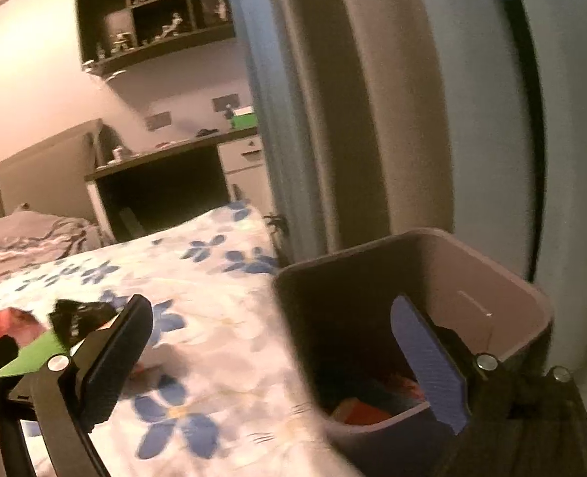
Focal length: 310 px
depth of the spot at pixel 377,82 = 0.369 m
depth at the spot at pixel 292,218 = 1.010 m
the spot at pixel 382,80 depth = 0.359 m
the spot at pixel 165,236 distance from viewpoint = 0.684 m
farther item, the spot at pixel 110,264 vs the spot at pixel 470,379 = The spot at pixel 110,264
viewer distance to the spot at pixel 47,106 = 1.507 m
